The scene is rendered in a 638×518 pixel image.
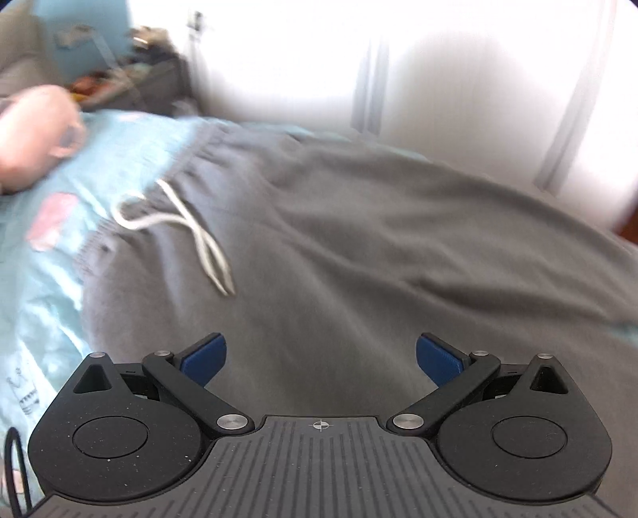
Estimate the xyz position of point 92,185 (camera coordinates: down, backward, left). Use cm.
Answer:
(-11.1, -32.2, 32.1)

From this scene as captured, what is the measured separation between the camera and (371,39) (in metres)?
0.84

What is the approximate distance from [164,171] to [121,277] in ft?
0.57

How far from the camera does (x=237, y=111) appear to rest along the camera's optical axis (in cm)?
123.0

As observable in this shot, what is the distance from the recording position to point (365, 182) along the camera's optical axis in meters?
0.30

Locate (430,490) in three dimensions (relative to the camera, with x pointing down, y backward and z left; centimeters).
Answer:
(4.1, -4.0, -2.0)

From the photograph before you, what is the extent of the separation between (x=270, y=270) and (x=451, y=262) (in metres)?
0.15

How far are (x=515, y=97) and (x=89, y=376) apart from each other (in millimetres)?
1248

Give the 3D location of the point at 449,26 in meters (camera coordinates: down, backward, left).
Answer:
(-0.803, -0.705, -0.437)

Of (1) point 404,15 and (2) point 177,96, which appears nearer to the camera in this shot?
(1) point 404,15

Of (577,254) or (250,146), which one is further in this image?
(250,146)

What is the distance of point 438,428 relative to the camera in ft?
0.20

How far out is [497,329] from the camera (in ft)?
0.64

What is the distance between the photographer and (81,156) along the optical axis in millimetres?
384

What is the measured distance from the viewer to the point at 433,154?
1112mm

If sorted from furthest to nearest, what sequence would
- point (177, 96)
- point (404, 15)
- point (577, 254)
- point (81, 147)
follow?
point (177, 96)
point (404, 15)
point (81, 147)
point (577, 254)

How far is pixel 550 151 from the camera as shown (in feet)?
2.86

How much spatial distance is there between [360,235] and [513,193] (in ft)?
0.69

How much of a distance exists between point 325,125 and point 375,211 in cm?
104.5

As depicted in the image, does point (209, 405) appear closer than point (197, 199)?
Yes

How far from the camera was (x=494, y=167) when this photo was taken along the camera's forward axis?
1043 mm

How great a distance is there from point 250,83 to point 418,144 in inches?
29.87

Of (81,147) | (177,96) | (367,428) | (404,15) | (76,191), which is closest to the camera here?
(367,428)
